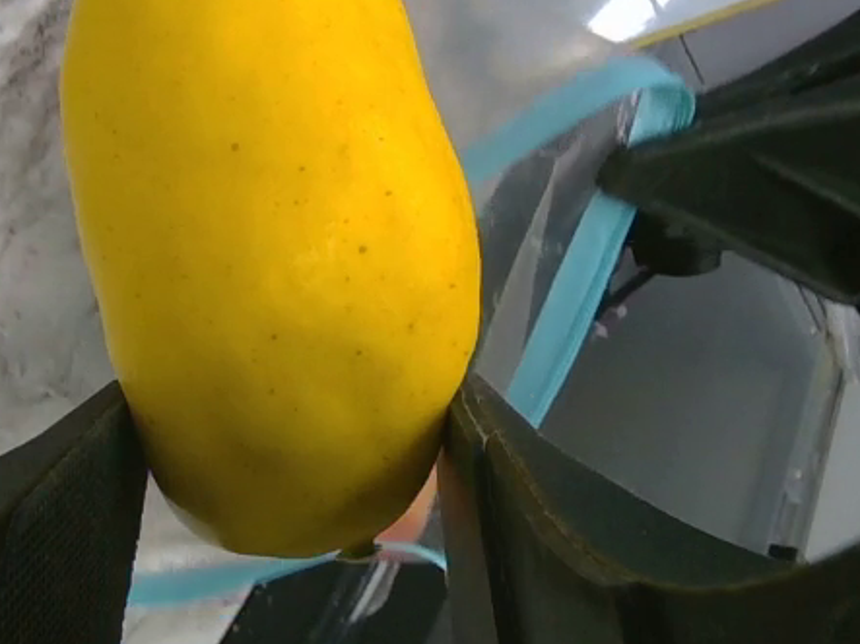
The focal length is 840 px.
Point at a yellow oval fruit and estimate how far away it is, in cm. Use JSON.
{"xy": [278, 225], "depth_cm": 11.1}
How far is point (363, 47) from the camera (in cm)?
11.9
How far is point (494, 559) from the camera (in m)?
0.104
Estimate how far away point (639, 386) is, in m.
0.686
